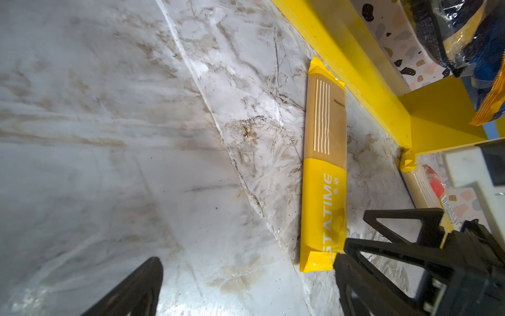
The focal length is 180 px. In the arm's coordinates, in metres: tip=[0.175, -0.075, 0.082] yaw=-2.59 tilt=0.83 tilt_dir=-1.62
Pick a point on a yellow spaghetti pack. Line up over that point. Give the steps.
Yellow spaghetti pack: pixel (325, 152)
Spot straight below the gripper: (200, 242)
Offset right in the picture ≈ 0.164 m
Offset up in the picture ≈ 0.098 m
Picture right, in the arm's axes = (cos(yaw), sin(yaw)) = (cos(-2.59), sin(-2.59)) = (-0.852, -0.524)
Picture up, in the arm's axes = (-sin(yaw), cos(yaw)) = (0.524, -0.852)
Move = offset right × picture right + offset up × picture up = 0.164 × (-0.852, -0.524) + 0.098 × (0.524, -0.852) = (-0.088, -0.169) m
Target = tip + move = (0.175, -0.075) + (-0.088, -0.169) = (0.087, -0.244) m
Distance to move = √((-0.088)² + (-0.169)²) = 0.191 m
Lined up before the move (within 0.02 m)? 0.191 ≥ 0.02, so no
